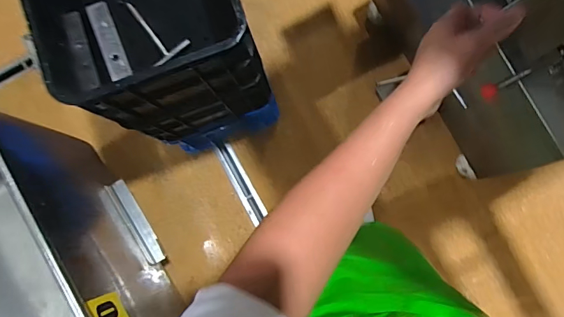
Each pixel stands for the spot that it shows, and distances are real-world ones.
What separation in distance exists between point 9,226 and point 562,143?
1.366m

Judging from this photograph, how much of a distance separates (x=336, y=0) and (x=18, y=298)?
1.334 metres

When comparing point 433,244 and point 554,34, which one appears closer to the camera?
point 554,34

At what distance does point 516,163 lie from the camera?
109.4cm

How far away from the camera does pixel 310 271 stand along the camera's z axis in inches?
12.21

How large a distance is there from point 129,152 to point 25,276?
0.476m

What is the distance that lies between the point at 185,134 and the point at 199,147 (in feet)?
0.472

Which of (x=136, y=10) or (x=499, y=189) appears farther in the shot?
(x=499, y=189)

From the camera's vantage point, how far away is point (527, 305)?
1.326m

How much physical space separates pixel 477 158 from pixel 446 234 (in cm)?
27.9

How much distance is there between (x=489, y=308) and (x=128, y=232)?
114.2 centimetres

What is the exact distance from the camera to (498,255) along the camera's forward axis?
1.339 metres

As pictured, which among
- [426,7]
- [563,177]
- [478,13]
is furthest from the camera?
[563,177]

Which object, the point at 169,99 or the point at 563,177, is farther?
the point at 563,177

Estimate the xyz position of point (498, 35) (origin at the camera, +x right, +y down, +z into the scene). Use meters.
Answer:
(0.203, -0.115, 0.391)

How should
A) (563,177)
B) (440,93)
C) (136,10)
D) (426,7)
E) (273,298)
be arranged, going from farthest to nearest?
(563,177) > (426,7) > (136,10) > (440,93) > (273,298)

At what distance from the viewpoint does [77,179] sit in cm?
115.7

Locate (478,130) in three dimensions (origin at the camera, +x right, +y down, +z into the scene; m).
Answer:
(0.557, -0.080, 1.177)

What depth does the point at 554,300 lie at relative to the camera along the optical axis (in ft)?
4.338

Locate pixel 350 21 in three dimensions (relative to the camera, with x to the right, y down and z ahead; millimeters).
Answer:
(233, -464, 1424)

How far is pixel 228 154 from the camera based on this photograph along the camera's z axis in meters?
1.422

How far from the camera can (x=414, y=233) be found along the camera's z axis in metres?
1.360

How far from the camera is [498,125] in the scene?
3.571ft
